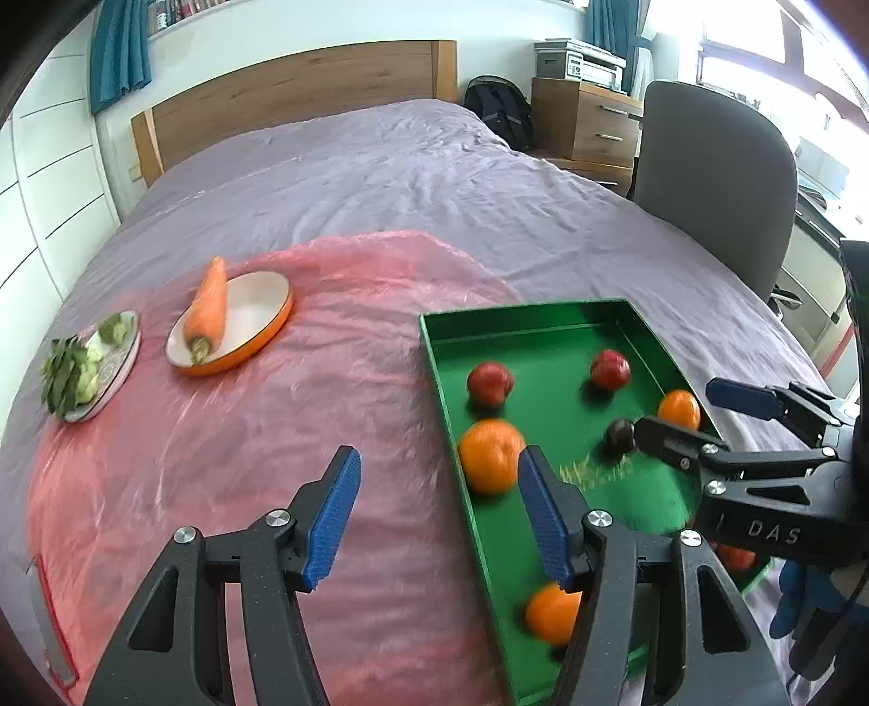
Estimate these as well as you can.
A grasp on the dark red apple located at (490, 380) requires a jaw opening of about 3.1 centimeters.
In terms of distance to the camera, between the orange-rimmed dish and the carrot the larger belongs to the orange-rimmed dish.
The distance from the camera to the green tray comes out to 29.8 centimeters.
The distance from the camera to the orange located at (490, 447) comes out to 19.0 centimeters.
